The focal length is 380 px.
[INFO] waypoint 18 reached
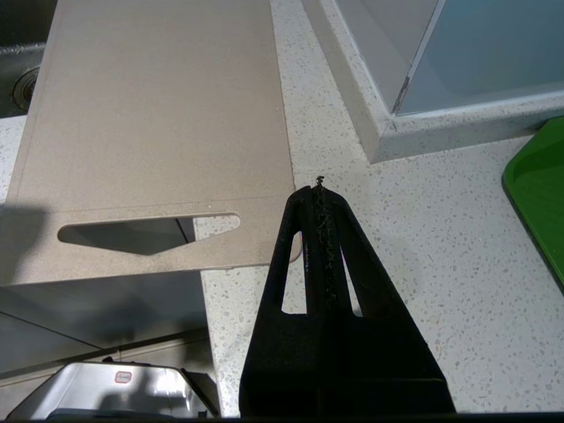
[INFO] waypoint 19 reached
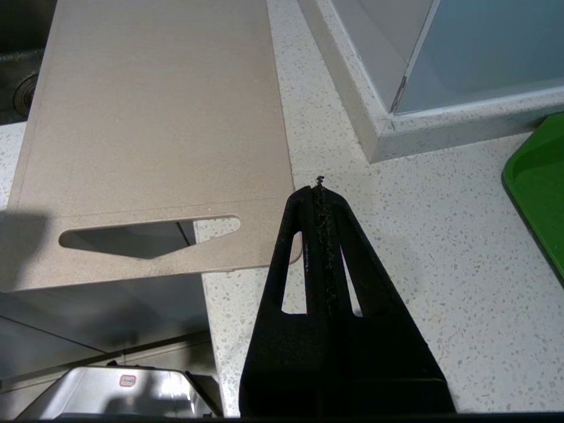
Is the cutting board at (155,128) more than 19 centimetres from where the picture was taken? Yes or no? yes
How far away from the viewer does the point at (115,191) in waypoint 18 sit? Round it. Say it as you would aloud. thirty-three centimetres
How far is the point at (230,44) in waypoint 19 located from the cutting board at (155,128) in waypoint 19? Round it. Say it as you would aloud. fourteen centimetres
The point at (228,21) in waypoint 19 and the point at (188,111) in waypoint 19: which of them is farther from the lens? the point at (228,21) in waypoint 19
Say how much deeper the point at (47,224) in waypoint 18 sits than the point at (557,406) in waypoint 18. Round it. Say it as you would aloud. five centimetres
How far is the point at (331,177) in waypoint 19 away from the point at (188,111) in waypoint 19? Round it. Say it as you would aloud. sixteen centimetres
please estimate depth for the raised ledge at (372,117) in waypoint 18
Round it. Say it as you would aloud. thirty-three centimetres
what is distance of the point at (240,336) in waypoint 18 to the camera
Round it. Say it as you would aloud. twenty-eight centimetres
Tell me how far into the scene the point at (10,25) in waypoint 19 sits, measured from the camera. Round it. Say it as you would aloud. sixty-five centimetres
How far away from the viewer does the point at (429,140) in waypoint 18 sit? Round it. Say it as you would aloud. thirty-five centimetres
